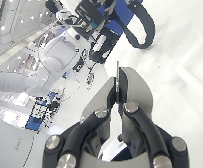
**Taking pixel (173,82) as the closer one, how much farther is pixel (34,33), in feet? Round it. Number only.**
20

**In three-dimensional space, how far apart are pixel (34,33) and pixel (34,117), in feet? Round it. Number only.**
13

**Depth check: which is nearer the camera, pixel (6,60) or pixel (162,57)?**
pixel (162,57)

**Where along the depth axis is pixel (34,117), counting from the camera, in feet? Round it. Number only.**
16

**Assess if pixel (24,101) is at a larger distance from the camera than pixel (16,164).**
yep

